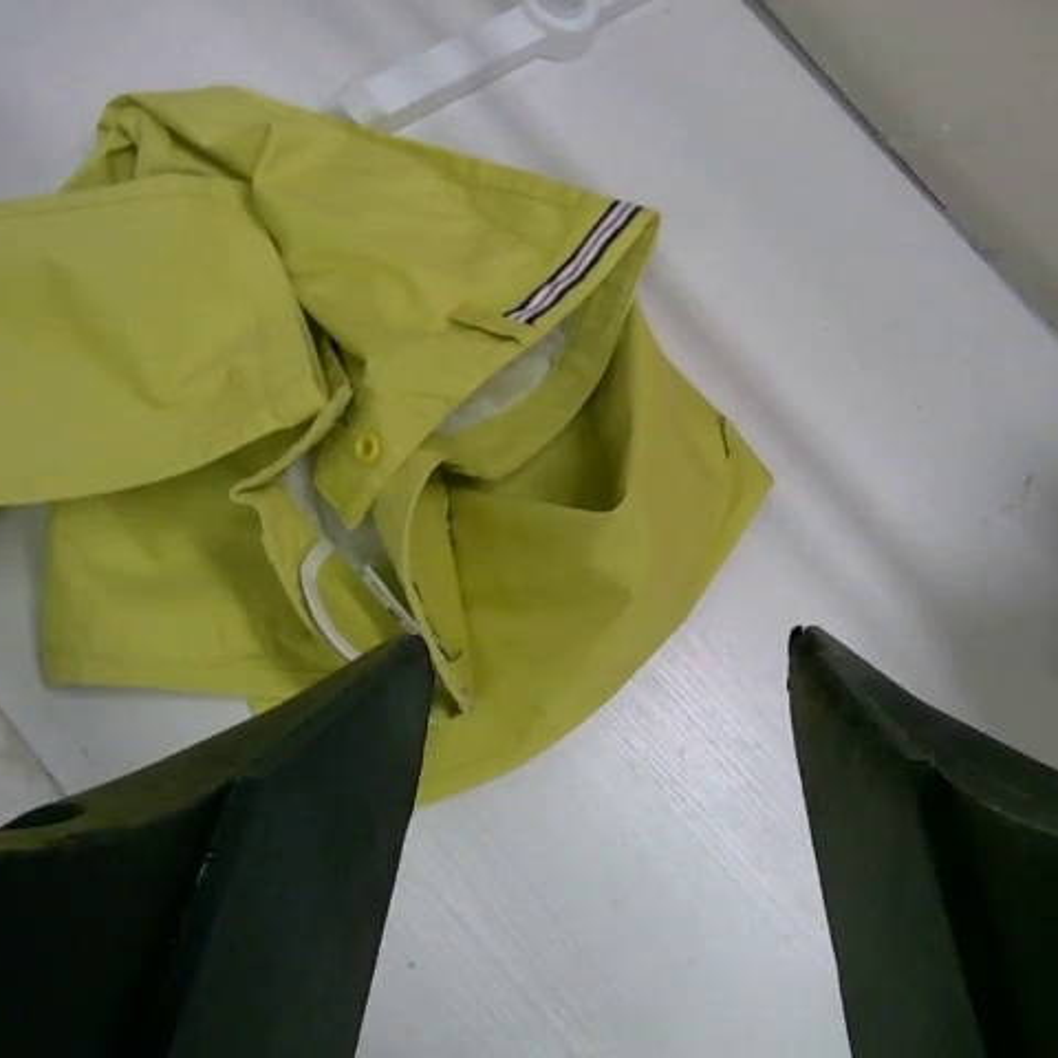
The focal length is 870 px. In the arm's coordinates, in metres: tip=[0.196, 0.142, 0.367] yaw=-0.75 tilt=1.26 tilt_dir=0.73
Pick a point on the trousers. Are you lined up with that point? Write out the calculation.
Trousers: pixel (217, 331)
Going straight down, the gripper lands at: (469, 804)
Gap right in the image: about -0.144 m
Gap up in the image: about 0.219 m
Image right, in the arm's axes = (cos(yaw), sin(yaw)) = (cos(-0.75), sin(-0.75)) = (0.732, -0.682)
Image up, in the arm's axes = (-sin(yaw), cos(yaw)) = (0.682, 0.732)
Move = gap right * image right + gap up * image up = -0.144 * (0.732, -0.682) + 0.219 * (0.682, 0.732) = (0.044, 0.259) m
Goal = tip + move = (0.196, 0.142) + (0.044, 0.259) = (0.240, 0.401) m
Distance to move = sqrt(0.044^2 + 0.259^2) = 0.263 m
Lined up (within 0.02 m)? 0.263 >= 0.02, so no
